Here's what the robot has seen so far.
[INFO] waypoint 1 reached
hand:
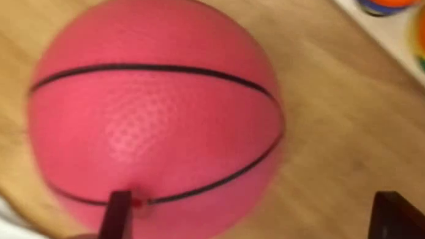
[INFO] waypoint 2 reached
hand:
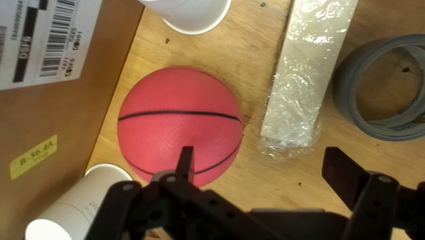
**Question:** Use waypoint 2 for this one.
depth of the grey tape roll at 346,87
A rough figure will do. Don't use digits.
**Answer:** twenty-two centimetres

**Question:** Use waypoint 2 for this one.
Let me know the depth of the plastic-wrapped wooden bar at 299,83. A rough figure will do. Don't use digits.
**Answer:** twenty-six centimetres

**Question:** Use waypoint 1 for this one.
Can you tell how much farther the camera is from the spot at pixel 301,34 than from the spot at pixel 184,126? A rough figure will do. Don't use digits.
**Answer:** eleven centimetres

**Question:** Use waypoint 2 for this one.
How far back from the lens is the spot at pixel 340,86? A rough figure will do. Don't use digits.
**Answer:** twenty-four centimetres

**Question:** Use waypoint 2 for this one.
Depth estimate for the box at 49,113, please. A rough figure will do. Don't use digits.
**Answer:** twenty-one centimetres

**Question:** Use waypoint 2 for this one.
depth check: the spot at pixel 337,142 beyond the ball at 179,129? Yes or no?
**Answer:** yes

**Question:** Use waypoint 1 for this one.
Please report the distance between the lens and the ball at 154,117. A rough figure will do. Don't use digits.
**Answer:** fifteen centimetres

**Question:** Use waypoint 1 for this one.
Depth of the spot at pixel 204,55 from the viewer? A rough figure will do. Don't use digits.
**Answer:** sixteen centimetres

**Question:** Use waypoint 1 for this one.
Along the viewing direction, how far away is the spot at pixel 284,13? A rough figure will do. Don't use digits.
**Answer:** twenty-six centimetres

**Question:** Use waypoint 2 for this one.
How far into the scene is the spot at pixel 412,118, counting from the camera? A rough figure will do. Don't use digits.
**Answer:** twenty-three centimetres

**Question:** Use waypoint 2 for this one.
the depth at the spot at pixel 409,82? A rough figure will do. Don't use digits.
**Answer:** twenty-five centimetres

